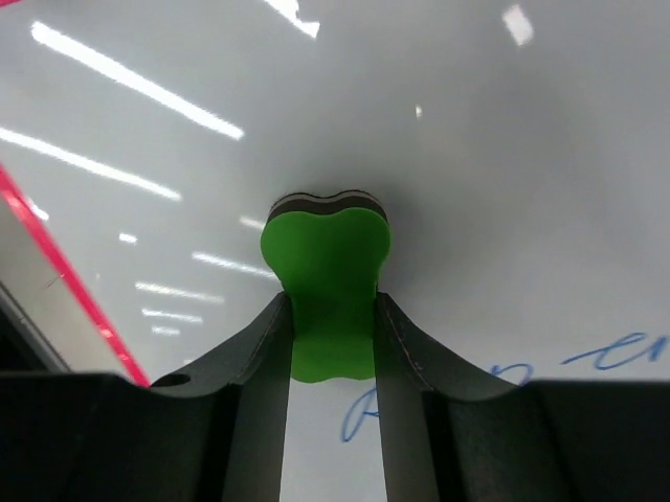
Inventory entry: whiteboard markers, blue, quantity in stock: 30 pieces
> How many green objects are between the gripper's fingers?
There is one green object between the fingers.
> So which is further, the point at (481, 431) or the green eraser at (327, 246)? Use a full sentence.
Between the point at (481, 431) and the green eraser at (327, 246), the object deeper in the scene is the green eraser at (327, 246).
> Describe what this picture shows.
A black two-fingered gripper is around a green eraser-like object with a dark edge, over a glossy whitish surface with blue handwriting and reflections of lights.
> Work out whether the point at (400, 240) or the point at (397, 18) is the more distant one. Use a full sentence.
Of the point at (400, 240) and the point at (397, 18), the camera is farther from the point at (400, 240).
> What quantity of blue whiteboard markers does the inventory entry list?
30 pieces
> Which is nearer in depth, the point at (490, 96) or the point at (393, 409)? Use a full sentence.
Depth-wise, of the point at (490, 96) and the point at (393, 409), the nearer is the point at (393, 409).
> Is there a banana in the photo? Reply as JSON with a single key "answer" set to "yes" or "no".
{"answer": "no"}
